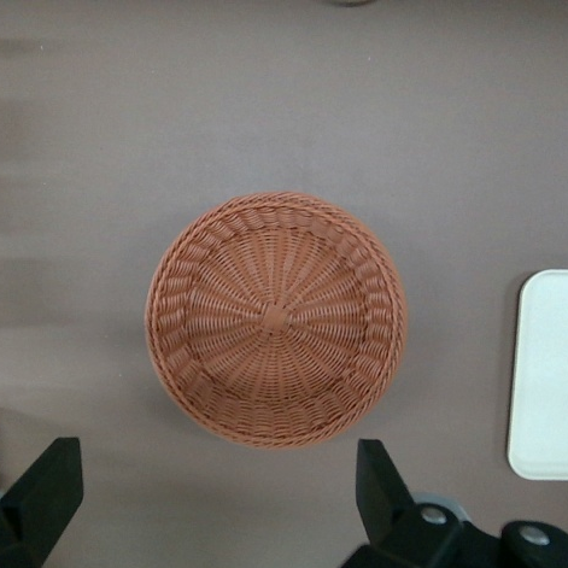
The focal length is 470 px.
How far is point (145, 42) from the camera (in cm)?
54.5
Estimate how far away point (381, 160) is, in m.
0.55
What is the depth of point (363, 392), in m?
0.54
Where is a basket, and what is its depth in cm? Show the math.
Pixel: (276, 312)
Opposite edges: (186, 411), (367, 229)
Size in the image = √((367 - 186)² + (411 - 229)²) = 257 px
Physical size ≈ 29.0 cm
Depth = focal length × physical size / size in the image = 470 × 29.0 / 257 = 53.0 cm
